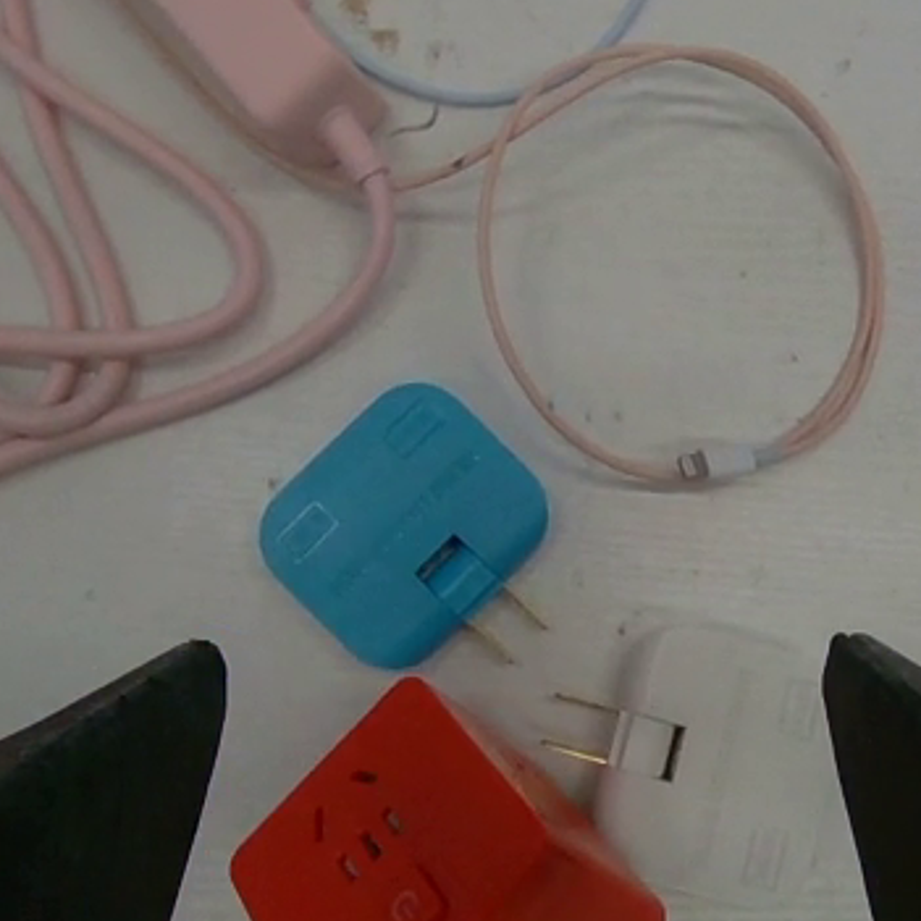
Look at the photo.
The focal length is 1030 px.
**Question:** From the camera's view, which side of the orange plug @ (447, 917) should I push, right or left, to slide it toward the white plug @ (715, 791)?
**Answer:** left

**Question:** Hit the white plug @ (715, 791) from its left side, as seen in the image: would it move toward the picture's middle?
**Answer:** no

